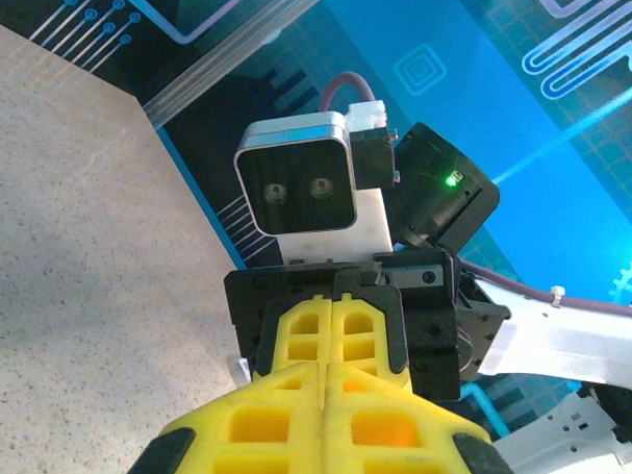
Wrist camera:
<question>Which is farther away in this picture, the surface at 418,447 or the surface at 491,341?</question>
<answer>Of the surface at 418,447 and the surface at 491,341, the one sitting further away is the surface at 491,341.</answer>
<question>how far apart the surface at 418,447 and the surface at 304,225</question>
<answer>The 3D distance between the surface at 418,447 and the surface at 304,225 comes to 11.2 centimeters.</answer>
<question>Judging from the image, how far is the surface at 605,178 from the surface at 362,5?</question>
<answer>The direct distance between the surface at 605,178 and the surface at 362,5 works out to 52.8 centimeters.</answer>
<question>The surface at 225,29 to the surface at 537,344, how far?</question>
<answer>As the crow flies, the surface at 225,29 to the surface at 537,344 is 75.8 centimeters.</answer>
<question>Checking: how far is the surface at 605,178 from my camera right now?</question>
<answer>The distance between the lens and the surface at 605,178 is 66.1 centimeters.</answer>
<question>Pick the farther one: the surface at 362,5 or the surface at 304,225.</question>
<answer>Of the surface at 362,5 and the surface at 304,225, the more distant from the viewpoint is the surface at 362,5.</answer>
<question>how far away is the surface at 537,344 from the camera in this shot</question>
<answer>The surface at 537,344 is at a depth of 28.4 centimeters.</answer>
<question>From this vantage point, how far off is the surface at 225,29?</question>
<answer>The estimated depth of the surface at 225,29 from the camera is 77.5 centimeters.</answer>
